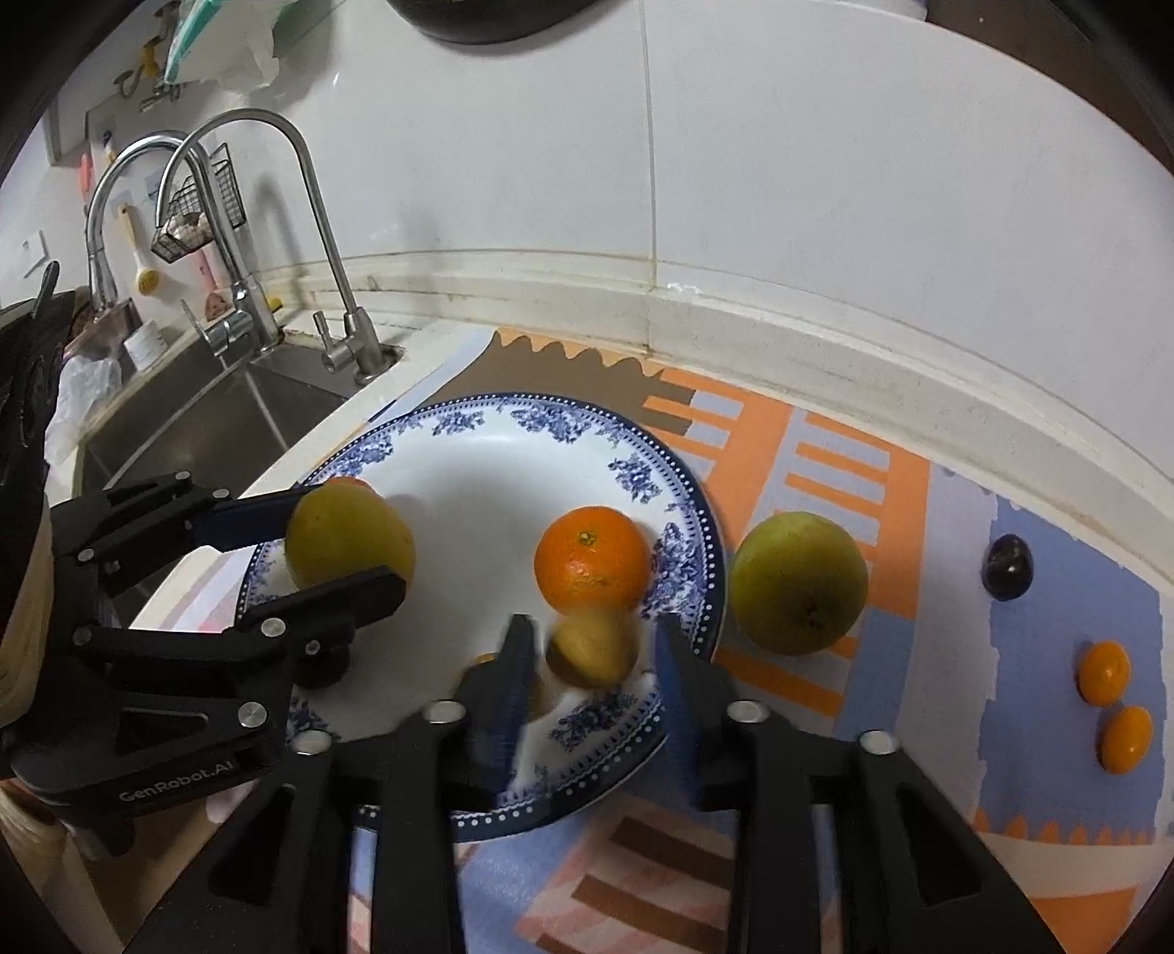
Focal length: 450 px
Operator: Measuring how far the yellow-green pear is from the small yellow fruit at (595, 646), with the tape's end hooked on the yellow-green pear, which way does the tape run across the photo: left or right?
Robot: Right
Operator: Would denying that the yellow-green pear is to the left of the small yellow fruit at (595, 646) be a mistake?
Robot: Yes
